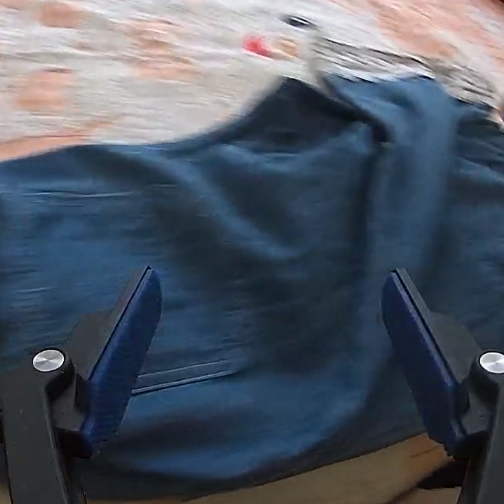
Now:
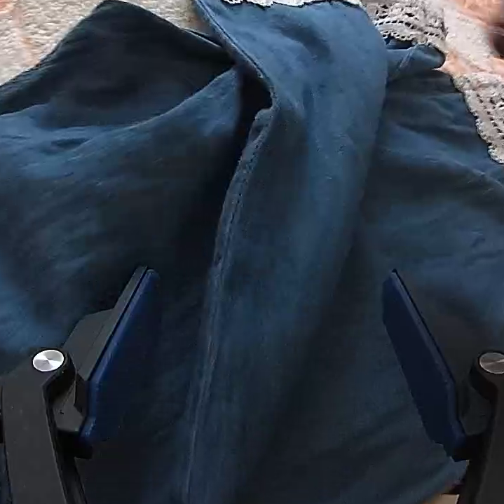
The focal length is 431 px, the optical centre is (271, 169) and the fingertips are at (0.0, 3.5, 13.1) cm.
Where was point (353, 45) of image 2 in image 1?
[433, 106]
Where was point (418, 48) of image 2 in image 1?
[474, 105]
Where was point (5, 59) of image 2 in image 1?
[205, 112]
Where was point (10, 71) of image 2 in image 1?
[215, 121]
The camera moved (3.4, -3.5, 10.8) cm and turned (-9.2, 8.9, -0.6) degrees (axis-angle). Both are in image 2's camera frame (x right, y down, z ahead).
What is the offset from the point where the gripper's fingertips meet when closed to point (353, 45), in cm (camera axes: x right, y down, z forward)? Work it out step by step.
Same point in image 1: (433, 106)
Lens distortion: too large to triangulate
Depth by eye ≈ 21.3 cm
Right of the camera ≈ 4.2 cm
Down from the camera ≈ -6.4 cm
From the fingertips = (right, down, depth) − fingertips = (4.2, -6.4, 21.3) − (0.0, 3.5, 13.1) = (4.2, -9.9, 8.2) cm
Would the fingertips close on that exact spot? no
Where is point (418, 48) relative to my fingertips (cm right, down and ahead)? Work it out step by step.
Same point in image 1: (474, 105)
Lens distortion: too large to triangulate
Depth by eye ≈ 26.5 cm
Right of the camera ≈ 9.7 cm
Down from the camera ≈ -8.0 cm
From the fingertips = (right, down, depth) − fingertips = (9.7, -8.0, 26.5) − (0.0, 3.5, 13.1) = (9.7, -11.5, 13.4) cm
Would the fingertips close on that exact spot? no
